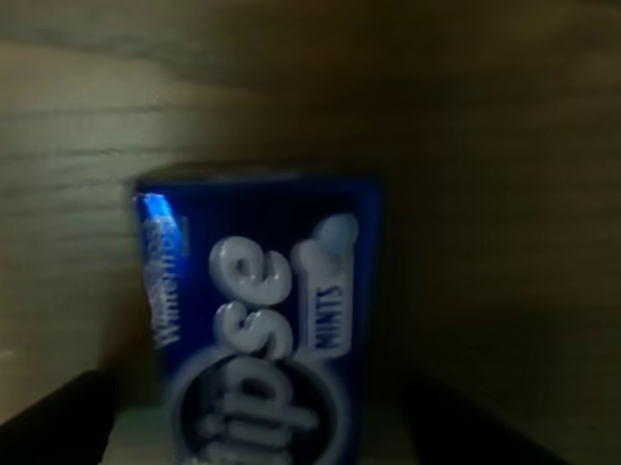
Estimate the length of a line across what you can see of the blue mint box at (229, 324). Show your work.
Physical size ≈ 3.4 cm
Opposite edges: (153, 324), (366, 324)
Size in pixels = 366 − 153 = 213 px
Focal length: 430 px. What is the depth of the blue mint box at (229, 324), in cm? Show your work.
Depth = focal length × physical size ÷ size in pixels = 430 × 3.4 ÷ 213 = 6.9 cm
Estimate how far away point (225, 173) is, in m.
0.082
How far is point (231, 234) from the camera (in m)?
0.064
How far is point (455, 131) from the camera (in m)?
0.081
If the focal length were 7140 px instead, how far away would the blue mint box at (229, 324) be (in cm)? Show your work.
Depth = focal length × physical size ÷ size in pixels = 7140 × 3.4 ÷ 213 = 114.0 cm
